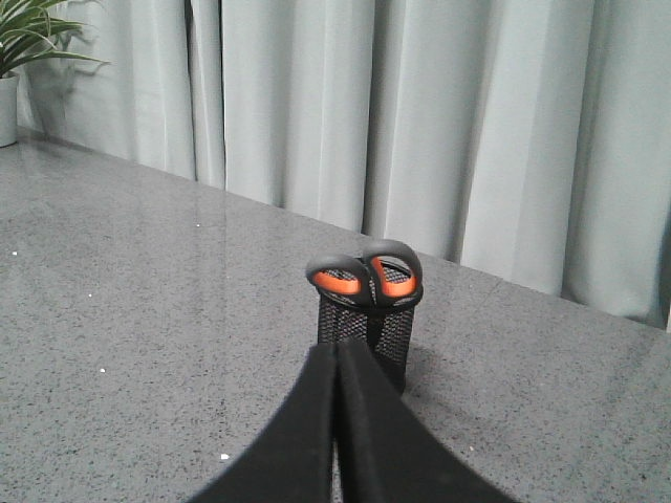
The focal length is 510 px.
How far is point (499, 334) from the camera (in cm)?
53.5
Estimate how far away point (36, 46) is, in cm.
99.4
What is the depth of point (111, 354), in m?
0.452
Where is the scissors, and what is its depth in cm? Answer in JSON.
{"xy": [369, 280], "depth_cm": 36.3}
